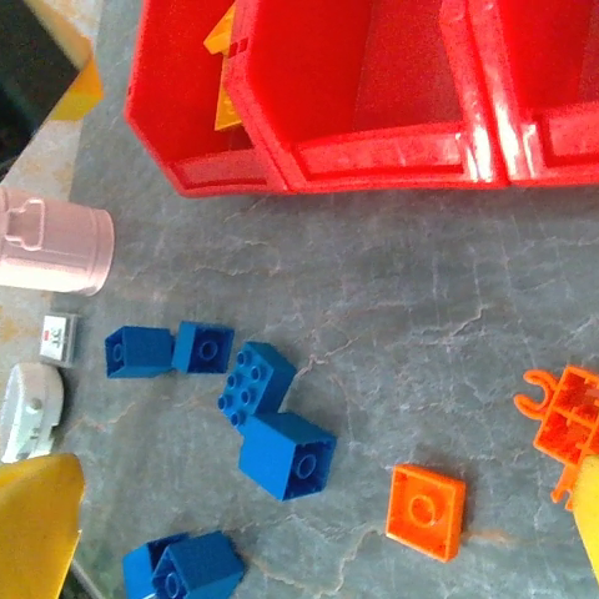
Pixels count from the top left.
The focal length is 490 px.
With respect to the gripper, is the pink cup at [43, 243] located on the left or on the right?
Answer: left
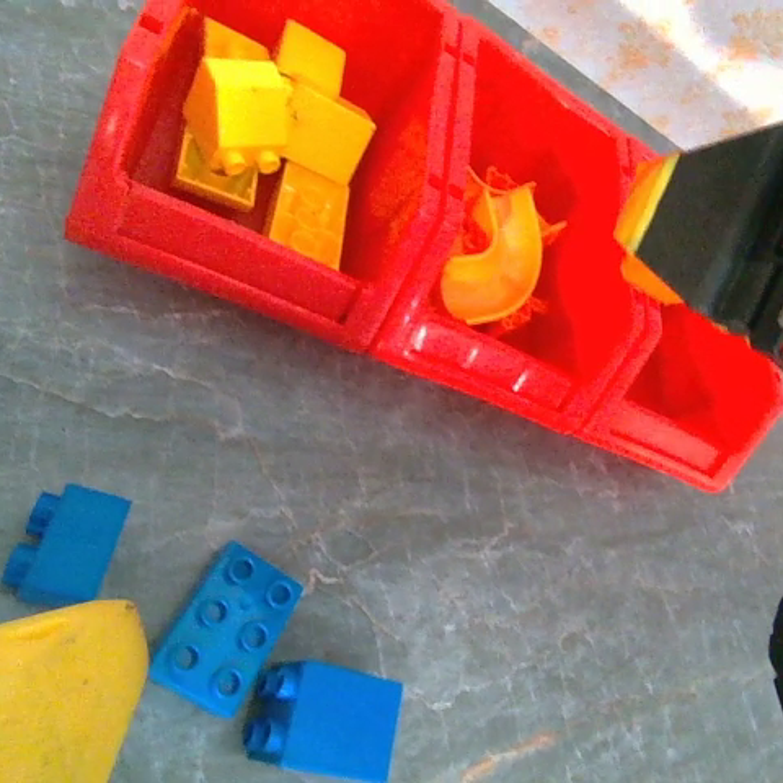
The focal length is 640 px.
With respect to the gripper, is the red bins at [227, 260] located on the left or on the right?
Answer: left
